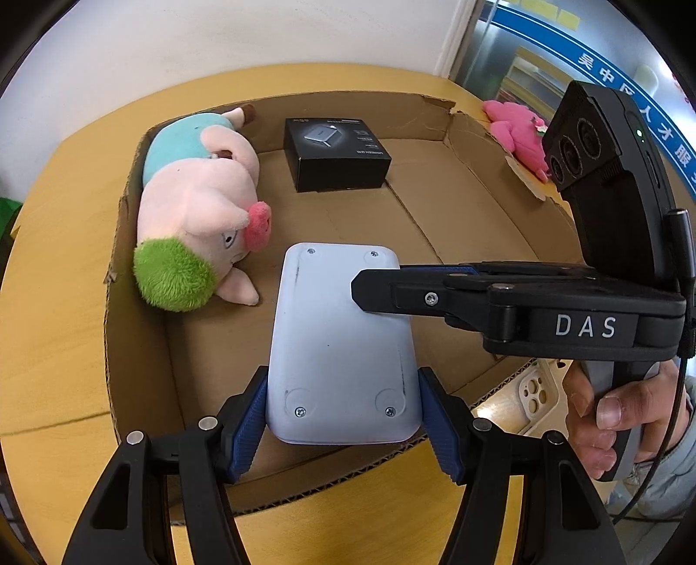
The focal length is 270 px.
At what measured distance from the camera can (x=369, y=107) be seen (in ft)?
0.96

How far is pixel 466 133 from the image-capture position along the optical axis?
333 mm

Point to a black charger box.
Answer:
(335, 154)

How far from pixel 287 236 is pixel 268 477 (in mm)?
202

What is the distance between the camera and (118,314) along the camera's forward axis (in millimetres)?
113

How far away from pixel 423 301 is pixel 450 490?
0.18 meters

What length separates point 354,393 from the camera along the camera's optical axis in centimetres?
10.4

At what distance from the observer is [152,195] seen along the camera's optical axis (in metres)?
0.13

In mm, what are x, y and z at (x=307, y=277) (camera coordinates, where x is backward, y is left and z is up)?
(-135, 19, 11)

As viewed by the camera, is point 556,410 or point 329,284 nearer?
point 329,284

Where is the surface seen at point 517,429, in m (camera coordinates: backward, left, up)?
(-0.193, -0.166, -0.125)

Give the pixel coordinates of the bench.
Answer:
[57, 270]

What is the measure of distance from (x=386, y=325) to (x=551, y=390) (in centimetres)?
24.5

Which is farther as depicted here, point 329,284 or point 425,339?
point 425,339

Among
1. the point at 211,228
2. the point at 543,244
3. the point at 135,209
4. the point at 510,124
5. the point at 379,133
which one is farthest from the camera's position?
the point at 510,124

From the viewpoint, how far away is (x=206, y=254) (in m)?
0.15

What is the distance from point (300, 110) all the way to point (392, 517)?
424mm

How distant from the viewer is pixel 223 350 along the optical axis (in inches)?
7.31

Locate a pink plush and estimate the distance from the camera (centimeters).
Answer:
(516, 131), 41.0 centimeters

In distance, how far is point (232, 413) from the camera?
8.1 centimetres

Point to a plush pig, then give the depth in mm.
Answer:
(196,209), 127 mm
